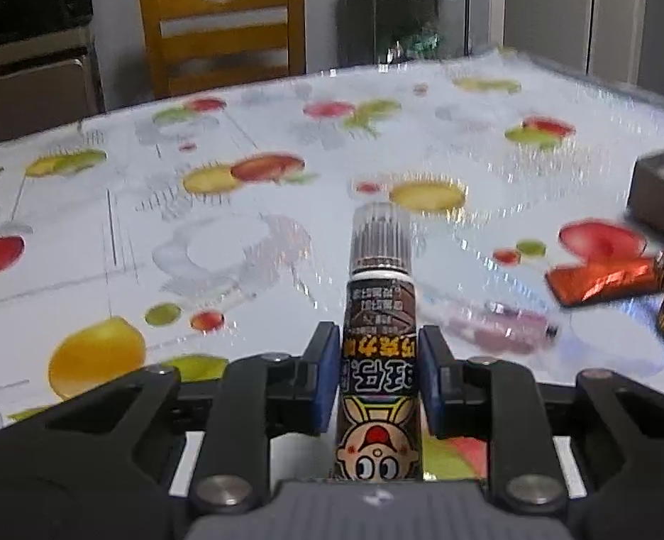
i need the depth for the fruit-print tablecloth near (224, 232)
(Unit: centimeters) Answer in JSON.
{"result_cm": 34.4}

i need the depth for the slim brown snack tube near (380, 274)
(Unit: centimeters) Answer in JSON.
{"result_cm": 15.8}

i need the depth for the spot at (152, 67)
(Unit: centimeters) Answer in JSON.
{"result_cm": 118.8}

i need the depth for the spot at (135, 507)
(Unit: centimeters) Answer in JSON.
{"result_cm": 5.8}

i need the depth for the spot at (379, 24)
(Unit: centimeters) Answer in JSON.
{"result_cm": 142.7}

